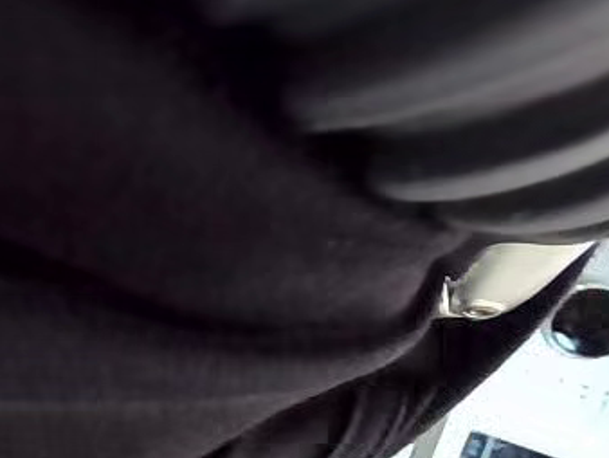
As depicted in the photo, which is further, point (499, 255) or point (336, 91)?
point (499, 255)

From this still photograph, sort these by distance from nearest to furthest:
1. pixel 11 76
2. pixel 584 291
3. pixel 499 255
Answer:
1. pixel 11 76
2. pixel 499 255
3. pixel 584 291

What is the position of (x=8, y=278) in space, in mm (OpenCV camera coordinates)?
(-31, 5, 54)

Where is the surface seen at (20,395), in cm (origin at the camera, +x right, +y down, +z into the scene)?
(-3.3, 1.9, 5.8)

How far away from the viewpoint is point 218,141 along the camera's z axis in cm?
6.3

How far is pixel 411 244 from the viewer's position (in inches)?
3.16

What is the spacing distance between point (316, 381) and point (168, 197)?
0.113ft

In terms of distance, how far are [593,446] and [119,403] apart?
422mm

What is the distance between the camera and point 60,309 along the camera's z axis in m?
0.06

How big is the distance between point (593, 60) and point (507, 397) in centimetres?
39.6

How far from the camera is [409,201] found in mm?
77

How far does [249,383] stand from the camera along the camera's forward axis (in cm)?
7.1

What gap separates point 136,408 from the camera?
0.06 meters

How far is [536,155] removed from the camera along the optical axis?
0.07 metres

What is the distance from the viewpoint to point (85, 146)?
0.06m

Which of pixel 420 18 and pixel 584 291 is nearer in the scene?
pixel 420 18

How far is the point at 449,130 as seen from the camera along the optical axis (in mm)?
68

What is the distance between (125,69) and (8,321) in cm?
2.9

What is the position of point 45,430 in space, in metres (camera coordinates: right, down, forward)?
(-0.032, 0.025, 0.061)

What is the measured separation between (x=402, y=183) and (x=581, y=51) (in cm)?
2.2

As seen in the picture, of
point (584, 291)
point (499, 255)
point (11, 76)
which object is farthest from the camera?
point (584, 291)

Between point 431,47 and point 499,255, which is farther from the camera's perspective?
point 499,255
